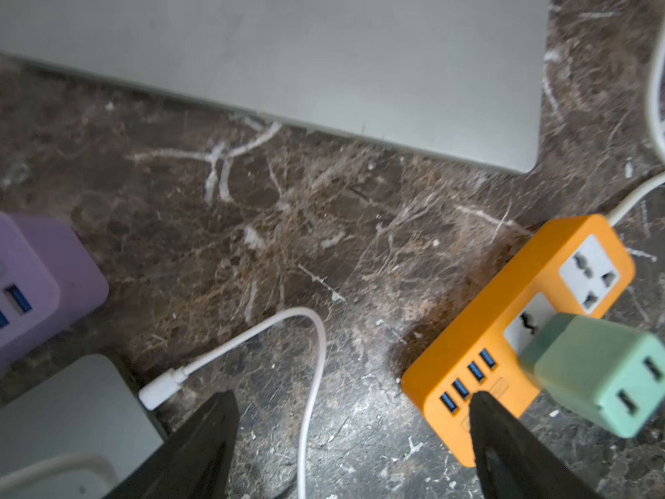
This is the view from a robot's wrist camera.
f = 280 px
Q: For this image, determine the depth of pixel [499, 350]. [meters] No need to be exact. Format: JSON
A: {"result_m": 0.15}
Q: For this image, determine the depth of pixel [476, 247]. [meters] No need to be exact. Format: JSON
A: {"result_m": 0.18}
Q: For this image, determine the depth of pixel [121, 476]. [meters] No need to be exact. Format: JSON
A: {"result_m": 0.14}
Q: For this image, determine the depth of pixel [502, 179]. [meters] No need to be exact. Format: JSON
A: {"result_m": 0.19}
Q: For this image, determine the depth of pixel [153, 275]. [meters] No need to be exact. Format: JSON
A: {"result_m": 0.16}
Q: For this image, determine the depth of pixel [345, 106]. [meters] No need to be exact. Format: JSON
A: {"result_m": 0.16}
